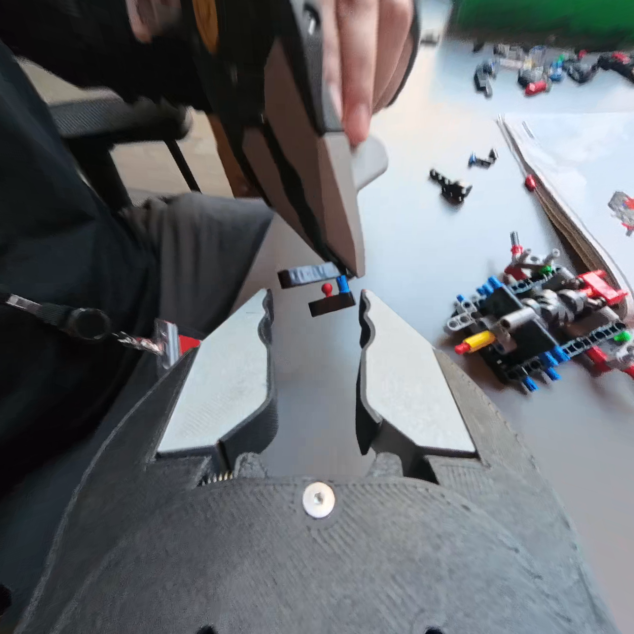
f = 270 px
- At what distance from the camera does the surface at column 127, row 315 appear, in millimetres? Roughly is fine. Leave out the unit.
= 265
- At what distance from the camera does the half-built model seen at column 535, row 326 appear, in millimetres? Roughly is fine. Leave out the unit.
= 139
- At what distance from the camera does the surface at column 486, row 153 appear, in millimetres? Roughly is fine. Leave out the unit.
= 272
- At what distance from the camera does the table seen at column 429, row 240 appear, in millimetres? Roughly is fine. Leave out the unit.
= 221
- At what distance from the camera does the surface at column 116, row 183 appear, in millimetres? Roughly is fine. Leave out the unit.
= 442
- At what distance from the camera does the surface at column 1, row 576 appear, in millimetres? Roughly is fine. Leave out the unit.
= 217
